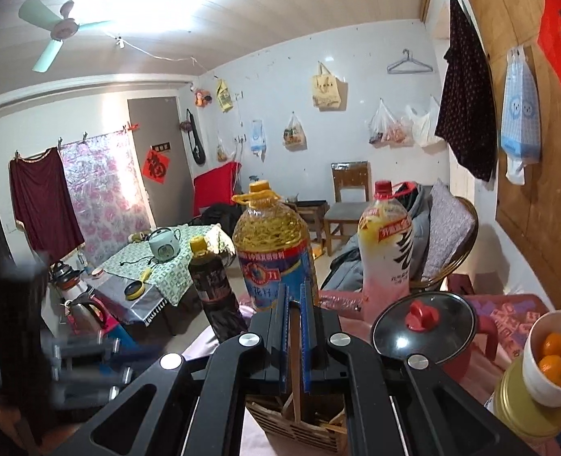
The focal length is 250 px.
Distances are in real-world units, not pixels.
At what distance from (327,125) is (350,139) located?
10.31 inches

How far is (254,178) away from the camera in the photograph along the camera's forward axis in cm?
283.9

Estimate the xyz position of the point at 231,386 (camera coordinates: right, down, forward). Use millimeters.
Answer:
(-13, 41, 55)

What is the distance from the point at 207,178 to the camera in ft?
9.373

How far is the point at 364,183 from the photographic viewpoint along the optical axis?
2.297 m

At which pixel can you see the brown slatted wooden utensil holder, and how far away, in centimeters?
(295, 419), 23.9 centimeters

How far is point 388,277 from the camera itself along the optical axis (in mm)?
413

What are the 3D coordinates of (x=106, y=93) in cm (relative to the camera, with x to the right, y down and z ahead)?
(-183.3, -137.7, 184.5)

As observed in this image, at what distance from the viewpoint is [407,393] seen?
0.171ft

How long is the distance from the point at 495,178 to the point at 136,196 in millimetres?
2914

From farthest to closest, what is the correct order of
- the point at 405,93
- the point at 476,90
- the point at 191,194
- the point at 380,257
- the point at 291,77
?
the point at 191,194 > the point at 291,77 > the point at 405,93 > the point at 476,90 > the point at 380,257

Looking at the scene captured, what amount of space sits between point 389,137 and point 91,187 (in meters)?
2.793

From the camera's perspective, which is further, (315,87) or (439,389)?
(315,87)

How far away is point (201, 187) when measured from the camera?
9.410 feet

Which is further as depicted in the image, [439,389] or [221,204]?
[221,204]

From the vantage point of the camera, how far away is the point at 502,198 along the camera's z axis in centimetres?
71.8

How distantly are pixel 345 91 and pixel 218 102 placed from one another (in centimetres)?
148.6

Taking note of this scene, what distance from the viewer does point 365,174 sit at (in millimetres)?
2265

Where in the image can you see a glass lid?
[424, 325]
